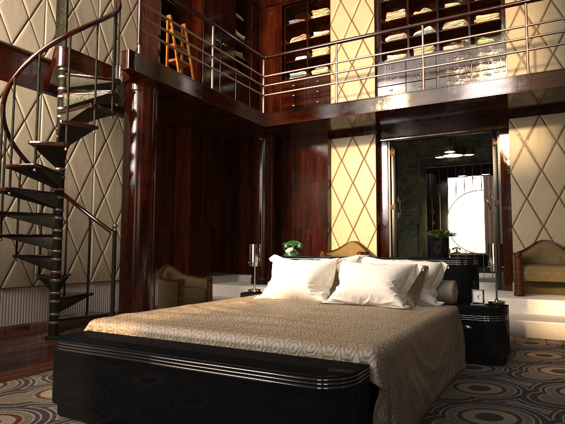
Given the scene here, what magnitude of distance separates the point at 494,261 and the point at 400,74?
3.51 metres

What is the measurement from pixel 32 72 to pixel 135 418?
3825 millimetres

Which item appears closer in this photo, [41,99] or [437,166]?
[41,99]

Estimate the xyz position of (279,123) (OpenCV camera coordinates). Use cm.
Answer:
(-4, -106, 585)

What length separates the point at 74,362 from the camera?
2014 mm

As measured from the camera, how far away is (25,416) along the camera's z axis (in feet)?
6.79

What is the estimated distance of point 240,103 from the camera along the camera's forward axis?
5495mm

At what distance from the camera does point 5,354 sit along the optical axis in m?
3.31

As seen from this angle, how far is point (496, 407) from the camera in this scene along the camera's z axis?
2.21 metres

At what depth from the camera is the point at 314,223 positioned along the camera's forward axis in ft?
20.5

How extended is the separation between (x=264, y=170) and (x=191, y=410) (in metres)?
4.70

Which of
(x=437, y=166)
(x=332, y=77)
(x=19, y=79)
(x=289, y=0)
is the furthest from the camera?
(x=437, y=166)

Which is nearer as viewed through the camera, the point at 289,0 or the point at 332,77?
the point at 332,77

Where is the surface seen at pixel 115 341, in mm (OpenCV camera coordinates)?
(-700, 542, 2051)

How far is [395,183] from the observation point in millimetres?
6125

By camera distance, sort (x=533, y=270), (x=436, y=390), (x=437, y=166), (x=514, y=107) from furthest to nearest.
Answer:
(x=437, y=166), (x=514, y=107), (x=533, y=270), (x=436, y=390)

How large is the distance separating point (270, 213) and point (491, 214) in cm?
332

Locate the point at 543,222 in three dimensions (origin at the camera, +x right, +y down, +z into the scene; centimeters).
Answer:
(271, 11, 509)

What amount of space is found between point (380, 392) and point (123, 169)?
3401 millimetres

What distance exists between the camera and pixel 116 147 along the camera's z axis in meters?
5.24

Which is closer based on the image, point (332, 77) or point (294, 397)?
point (294, 397)

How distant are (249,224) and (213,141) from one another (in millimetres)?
1237

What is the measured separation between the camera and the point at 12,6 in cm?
428
